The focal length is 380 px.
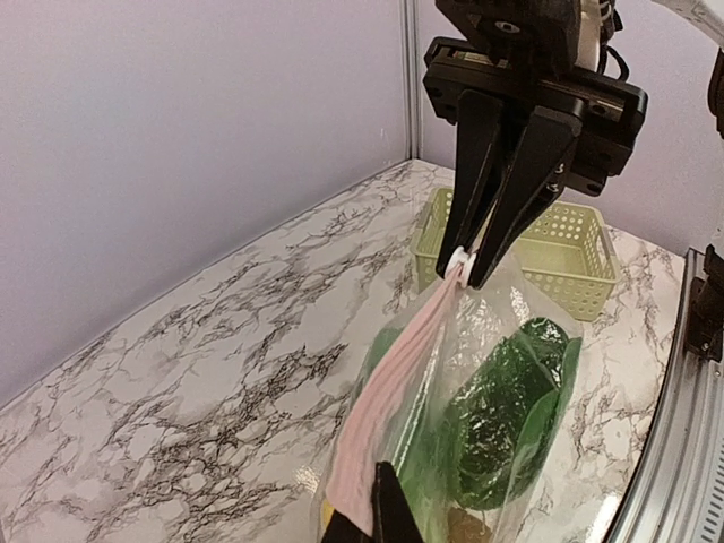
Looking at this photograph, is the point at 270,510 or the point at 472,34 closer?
the point at 472,34

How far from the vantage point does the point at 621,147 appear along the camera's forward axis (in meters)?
0.140

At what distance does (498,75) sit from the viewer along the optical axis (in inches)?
5.57

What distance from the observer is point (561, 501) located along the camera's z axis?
0.305 m

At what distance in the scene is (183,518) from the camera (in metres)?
0.314

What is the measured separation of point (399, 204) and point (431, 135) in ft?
0.935

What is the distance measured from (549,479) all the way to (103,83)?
75.6cm

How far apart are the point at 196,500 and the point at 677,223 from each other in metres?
0.926

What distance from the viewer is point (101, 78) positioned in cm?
40.6

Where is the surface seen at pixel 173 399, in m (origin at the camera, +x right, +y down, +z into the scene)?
(-0.253, 0.156, 0.434)

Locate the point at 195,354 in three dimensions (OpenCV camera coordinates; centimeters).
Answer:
(-24.5, 10.6, 49.3)

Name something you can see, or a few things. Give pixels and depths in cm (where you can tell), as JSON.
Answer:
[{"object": "green leafy vegetable", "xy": [505, 430], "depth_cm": 15.7}, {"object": "pink zipper", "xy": [389, 385]}]

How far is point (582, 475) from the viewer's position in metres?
0.321

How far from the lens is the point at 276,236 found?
28.02 inches

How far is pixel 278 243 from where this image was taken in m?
0.694

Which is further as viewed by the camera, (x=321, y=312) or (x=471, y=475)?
(x=321, y=312)

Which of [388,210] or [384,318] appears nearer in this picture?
[384,318]

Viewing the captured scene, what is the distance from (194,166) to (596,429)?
0.698 m
